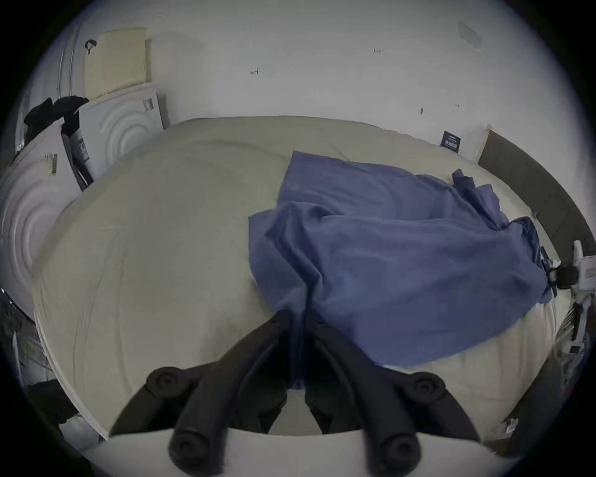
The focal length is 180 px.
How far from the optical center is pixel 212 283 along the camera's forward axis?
13.5 centimetres

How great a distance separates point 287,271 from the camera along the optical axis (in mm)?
140

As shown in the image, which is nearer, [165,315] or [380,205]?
[165,315]

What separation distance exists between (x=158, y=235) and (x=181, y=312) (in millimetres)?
104

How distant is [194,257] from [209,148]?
1.062ft

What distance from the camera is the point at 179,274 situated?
0.136 metres

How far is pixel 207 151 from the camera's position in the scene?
1.092 ft

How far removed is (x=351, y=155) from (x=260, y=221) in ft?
0.890

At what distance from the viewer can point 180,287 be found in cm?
12.8

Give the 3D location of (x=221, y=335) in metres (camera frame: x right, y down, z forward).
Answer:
(-0.056, 0.071, 0.109)

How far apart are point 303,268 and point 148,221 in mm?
211

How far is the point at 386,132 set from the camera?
682 millimetres

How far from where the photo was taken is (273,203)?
20.6cm

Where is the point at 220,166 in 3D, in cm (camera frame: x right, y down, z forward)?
(-13.5, -12.6, 27.2)

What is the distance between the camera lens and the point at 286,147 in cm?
34.2

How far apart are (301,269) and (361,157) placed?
300mm

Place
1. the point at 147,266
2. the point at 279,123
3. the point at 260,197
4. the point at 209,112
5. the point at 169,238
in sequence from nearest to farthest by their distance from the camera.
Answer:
the point at 147,266 < the point at 169,238 < the point at 260,197 < the point at 279,123 < the point at 209,112

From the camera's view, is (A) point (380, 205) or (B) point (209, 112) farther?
(B) point (209, 112)

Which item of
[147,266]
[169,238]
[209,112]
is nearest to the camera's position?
[147,266]

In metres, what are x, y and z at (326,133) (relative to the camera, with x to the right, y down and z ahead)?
(0.084, -0.318, 0.467)

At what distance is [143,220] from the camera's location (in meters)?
0.180

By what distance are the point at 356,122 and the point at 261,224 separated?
0.954 m

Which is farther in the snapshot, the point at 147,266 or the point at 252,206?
the point at 252,206
